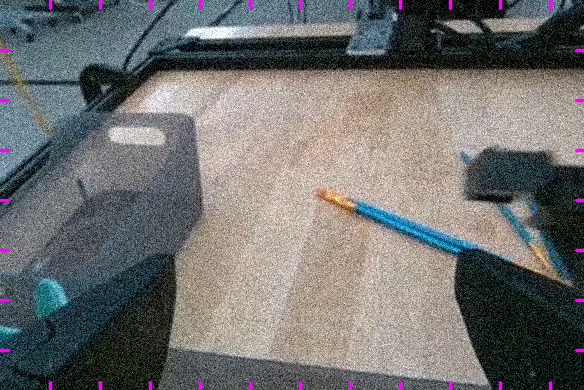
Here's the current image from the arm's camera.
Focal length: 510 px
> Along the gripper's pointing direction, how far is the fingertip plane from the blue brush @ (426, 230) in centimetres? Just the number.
25.1
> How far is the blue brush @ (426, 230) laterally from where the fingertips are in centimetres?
right: 11.1
